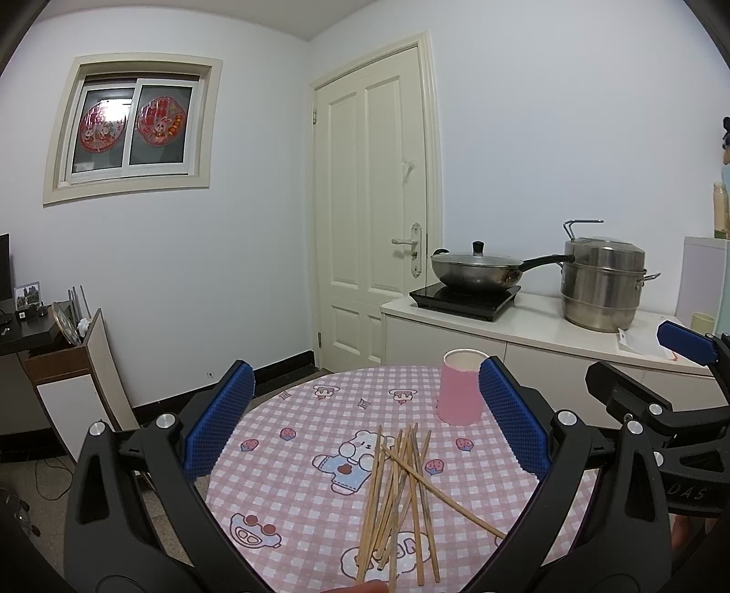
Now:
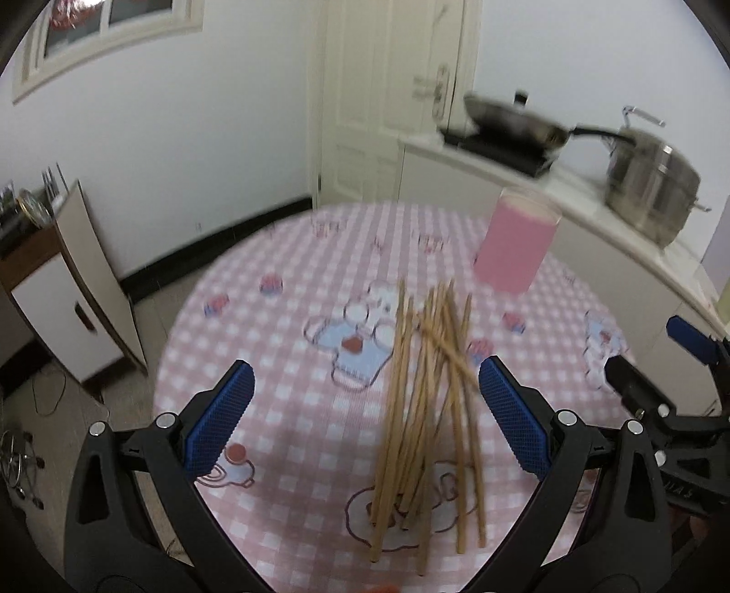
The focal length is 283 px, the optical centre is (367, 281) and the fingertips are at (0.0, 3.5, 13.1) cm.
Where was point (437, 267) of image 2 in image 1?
[407, 415]
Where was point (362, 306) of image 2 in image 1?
[351, 446]
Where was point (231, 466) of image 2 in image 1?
[265, 536]
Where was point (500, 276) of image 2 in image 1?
[452, 414]
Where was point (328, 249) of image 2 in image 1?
[326, 408]
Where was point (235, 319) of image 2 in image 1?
[264, 454]
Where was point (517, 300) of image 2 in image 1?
[469, 428]
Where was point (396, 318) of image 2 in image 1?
[374, 452]
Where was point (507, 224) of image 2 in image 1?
[452, 378]
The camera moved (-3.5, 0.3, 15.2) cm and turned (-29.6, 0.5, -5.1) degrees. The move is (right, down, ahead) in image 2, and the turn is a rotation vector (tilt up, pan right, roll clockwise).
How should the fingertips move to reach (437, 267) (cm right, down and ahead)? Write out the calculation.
Same point in image 1: (407, 415)
Lens distortion: small
Corrected for the turn = (407, 415) rotated by (29.6, -0.5, 5.1) degrees = (396, 263)
Parallax in x = 396 - 437 = -41 px
Pixels from centre = 396 - 367 = 29 px
Depth = (focal length * move right - pixels from centre * move ahead) / parallax = (283 * (-3.5) - 29 * 15.2) / (-41) = (-990.5 - 440.8) / (-41) = -1431.3 / (-41) = 34.9 cm
Right of the camera: about 8.9 cm
Down from the camera: about -1.7 cm
From the fingertips = (right, down, depth) - fingertips = (8.9, -1.7, 34.9) - (0.0, 3.5, 13.1) = (8.9, -5.2, 21.8) cm
Between the fingers? no
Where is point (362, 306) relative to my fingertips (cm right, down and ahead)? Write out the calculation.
Same point in image 1: (351, 446)
Lens distortion: too large to triangulate
Depth by eye: about 28.9 cm
Right of the camera = (x - centre x) * depth / focal length = (362 - 367) * 28.9 / 283 = -0.5 cm
Down from the camera = (y - centre y) * depth / focal length = (306 - 281) * 28.9 / 283 = 2.6 cm
From the fingertips = (right, down, depth) - fingertips = (-0.5, 2.6, 28.9) - (0.0, 3.5, 13.1) = (-0.5, -0.9, 15.8) cm
Between the fingers? no
